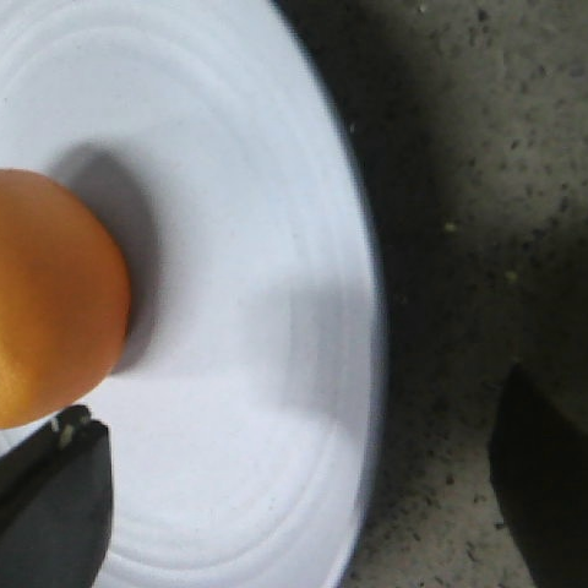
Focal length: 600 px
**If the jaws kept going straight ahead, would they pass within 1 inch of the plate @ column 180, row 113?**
No.

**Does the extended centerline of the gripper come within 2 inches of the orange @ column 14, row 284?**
No.

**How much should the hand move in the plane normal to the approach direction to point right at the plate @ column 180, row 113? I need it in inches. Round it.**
1 inch to the left, 2 inches up.

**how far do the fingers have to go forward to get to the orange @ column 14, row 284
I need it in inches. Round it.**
2 inches.

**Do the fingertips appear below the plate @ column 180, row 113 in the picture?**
Yes.

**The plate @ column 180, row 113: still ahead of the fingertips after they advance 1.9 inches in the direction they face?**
Yes.

